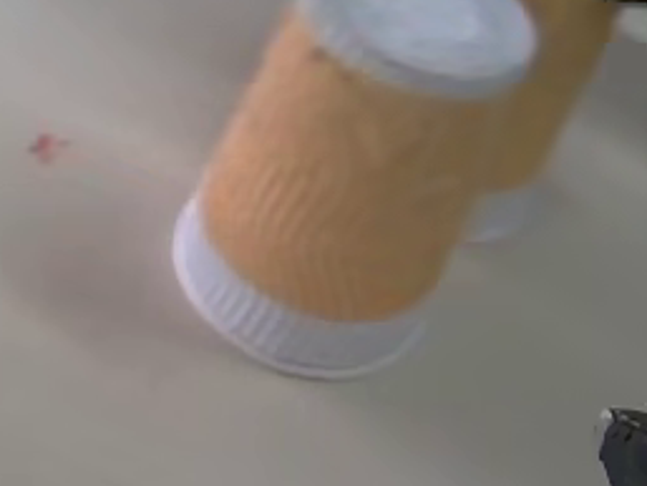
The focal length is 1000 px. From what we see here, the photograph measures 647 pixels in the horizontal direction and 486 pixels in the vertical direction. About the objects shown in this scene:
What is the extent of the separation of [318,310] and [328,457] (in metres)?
0.036

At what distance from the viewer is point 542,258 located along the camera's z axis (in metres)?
0.317

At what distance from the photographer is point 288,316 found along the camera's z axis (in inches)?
9.86

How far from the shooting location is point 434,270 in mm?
260

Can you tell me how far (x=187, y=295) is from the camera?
26.1cm

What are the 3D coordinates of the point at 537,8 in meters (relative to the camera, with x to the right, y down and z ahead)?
(0.053, -0.059, 0.273)

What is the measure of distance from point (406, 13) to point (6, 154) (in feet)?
0.387

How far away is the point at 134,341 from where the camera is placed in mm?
245

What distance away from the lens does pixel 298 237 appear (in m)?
0.238

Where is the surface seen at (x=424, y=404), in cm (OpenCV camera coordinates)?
(2.6, 4.2, 26.3)

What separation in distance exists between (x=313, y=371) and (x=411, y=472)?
35 mm

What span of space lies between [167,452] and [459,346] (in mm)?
93

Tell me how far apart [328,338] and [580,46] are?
106 mm

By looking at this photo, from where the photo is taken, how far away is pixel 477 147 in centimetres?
23.5

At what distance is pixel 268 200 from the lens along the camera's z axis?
238 millimetres

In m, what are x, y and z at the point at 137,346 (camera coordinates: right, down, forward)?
(-0.046, 0.026, 0.244)

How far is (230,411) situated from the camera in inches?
9.48
